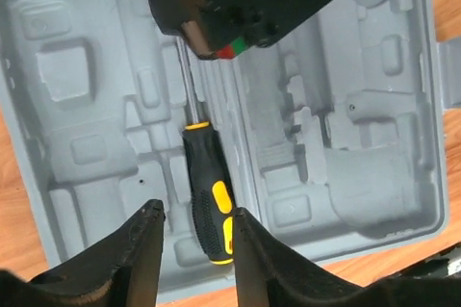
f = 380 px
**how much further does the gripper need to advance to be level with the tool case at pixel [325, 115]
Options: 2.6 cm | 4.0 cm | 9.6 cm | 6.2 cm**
9.6 cm

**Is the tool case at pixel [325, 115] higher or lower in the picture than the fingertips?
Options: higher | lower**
higher

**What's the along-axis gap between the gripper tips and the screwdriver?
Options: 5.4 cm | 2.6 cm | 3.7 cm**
5.4 cm

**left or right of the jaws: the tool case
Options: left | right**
right

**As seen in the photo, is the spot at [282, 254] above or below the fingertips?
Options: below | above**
below

